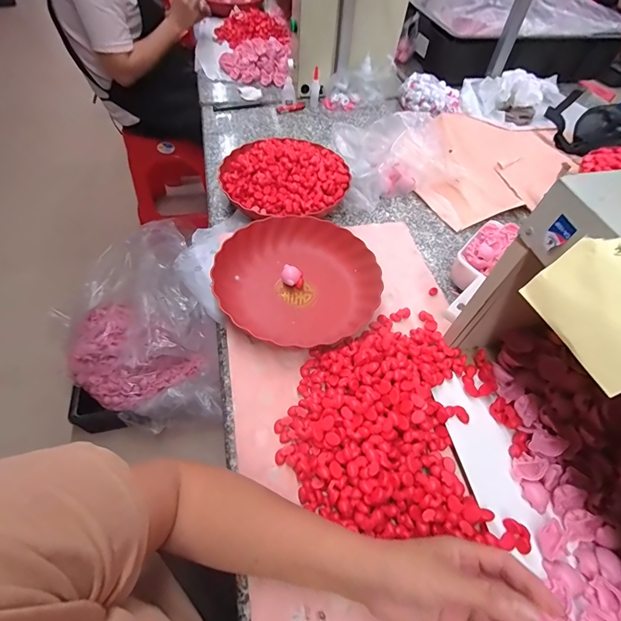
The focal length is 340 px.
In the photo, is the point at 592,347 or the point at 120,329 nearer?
the point at 592,347

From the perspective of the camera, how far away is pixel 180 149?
1378mm

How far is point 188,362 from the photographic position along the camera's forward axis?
1.124m

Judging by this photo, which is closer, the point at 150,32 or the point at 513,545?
the point at 513,545

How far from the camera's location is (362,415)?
39.4 centimetres

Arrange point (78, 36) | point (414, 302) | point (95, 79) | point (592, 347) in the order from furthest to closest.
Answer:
point (95, 79)
point (78, 36)
point (414, 302)
point (592, 347)

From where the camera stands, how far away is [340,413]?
0.401 metres

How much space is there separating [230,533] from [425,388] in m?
0.259

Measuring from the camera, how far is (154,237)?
118.1 centimetres

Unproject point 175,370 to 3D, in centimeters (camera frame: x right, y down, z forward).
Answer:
(-42.9, 19.3, 108.5)

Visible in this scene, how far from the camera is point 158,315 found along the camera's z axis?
1.049 meters

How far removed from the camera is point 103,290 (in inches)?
44.99

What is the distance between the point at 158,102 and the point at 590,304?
54.11 inches

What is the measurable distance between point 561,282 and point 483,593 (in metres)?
0.236

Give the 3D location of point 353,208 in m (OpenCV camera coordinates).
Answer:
(0.083, -0.197, 0.656)

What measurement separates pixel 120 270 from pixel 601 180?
4.040ft

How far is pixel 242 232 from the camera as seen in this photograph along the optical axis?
0.541 m

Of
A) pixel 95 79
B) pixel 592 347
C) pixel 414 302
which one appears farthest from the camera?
pixel 95 79

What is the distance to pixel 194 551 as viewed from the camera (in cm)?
30.5

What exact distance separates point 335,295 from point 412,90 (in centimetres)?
66.6

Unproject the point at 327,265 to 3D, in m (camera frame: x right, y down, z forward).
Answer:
(0.029, -0.075, 0.566)

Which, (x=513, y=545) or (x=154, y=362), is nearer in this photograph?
(x=513, y=545)

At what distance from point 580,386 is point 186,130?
4.781ft
